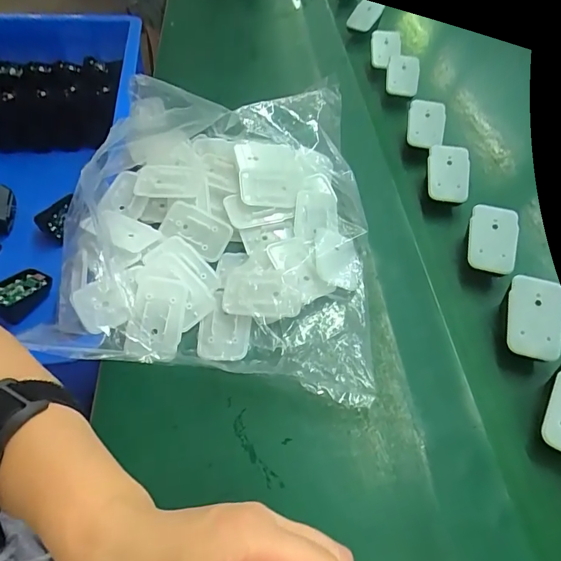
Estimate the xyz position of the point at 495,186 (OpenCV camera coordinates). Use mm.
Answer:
(238, -104, 466)

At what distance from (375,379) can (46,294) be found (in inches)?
15.97

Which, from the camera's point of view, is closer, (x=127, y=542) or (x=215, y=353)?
(x=127, y=542)

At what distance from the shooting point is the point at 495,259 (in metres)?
0.384

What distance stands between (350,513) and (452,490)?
7.3cm

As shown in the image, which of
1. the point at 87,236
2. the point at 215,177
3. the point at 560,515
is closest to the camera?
the point at 560,515

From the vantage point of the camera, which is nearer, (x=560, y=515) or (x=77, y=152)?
(x=560, y=515)

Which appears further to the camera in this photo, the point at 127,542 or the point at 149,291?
the point at 149,291

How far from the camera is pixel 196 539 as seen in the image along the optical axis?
0.598 feet

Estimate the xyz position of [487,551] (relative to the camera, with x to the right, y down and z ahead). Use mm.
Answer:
(134, 175, 273)

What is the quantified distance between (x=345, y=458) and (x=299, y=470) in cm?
3.5

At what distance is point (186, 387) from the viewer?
33.1cm

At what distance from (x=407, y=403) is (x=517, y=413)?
8.9 centimetres

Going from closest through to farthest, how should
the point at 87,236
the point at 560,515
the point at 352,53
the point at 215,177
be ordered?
the point at 560,515, the point at 87,236, the point at 215,177, the point at 352,53

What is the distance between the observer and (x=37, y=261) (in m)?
0.563

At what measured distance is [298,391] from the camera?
0.317 meters

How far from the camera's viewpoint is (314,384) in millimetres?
316

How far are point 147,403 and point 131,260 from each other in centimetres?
12.7

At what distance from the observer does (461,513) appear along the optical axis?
0.284m

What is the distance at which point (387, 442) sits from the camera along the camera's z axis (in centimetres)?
30.9

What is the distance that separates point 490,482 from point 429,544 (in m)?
0.064

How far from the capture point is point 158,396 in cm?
33.1

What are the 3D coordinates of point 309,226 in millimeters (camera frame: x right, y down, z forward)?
(28, -52, 409)
